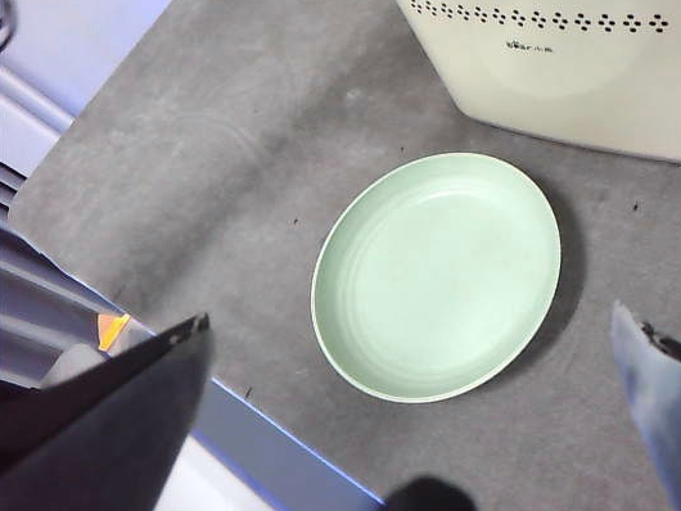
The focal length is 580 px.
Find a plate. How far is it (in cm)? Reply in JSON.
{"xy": [438, 267], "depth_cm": 44.4}
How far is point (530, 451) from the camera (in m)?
0.36
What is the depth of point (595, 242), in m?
0.41
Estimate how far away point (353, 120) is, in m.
0.58
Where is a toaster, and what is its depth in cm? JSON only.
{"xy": [646, 36], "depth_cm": 30.6}
